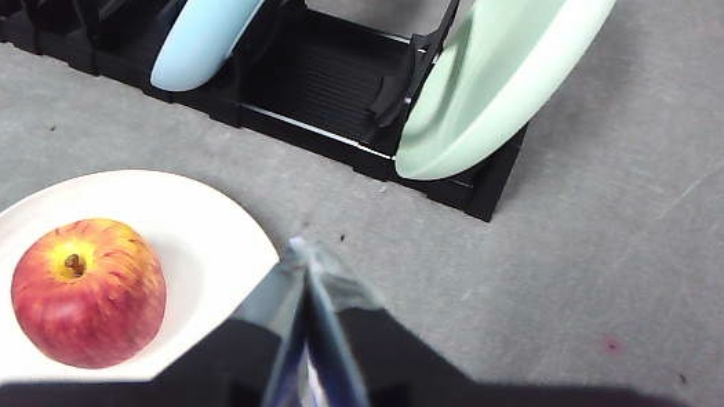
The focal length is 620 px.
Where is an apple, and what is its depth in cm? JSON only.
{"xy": [90, 294], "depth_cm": 29.0}
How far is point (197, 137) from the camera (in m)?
0.428
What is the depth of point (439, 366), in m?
0.083
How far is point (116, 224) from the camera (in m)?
0.319
